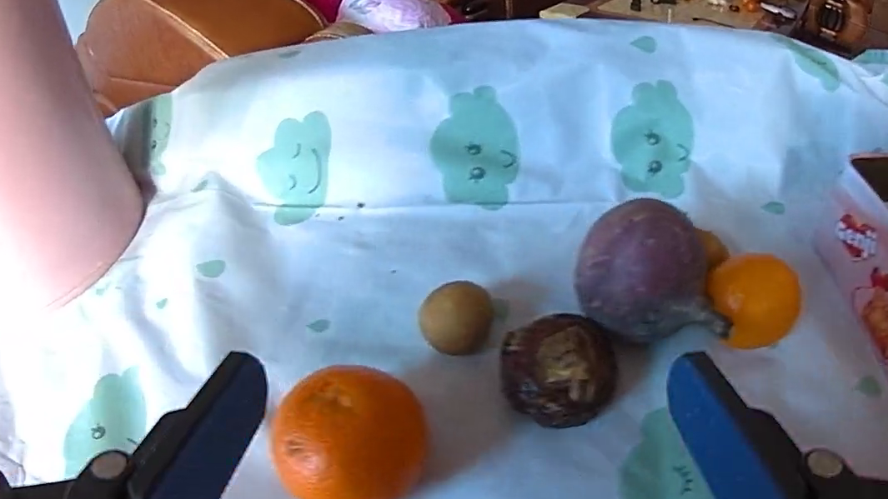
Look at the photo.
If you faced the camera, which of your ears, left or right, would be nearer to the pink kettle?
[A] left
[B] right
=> [B]
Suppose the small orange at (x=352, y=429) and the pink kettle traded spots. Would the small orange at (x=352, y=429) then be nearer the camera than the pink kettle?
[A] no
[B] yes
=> [A]
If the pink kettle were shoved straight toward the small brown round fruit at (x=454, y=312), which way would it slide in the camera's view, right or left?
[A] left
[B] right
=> [B]
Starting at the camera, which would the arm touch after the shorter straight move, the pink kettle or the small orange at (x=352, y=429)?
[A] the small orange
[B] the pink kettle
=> [A]
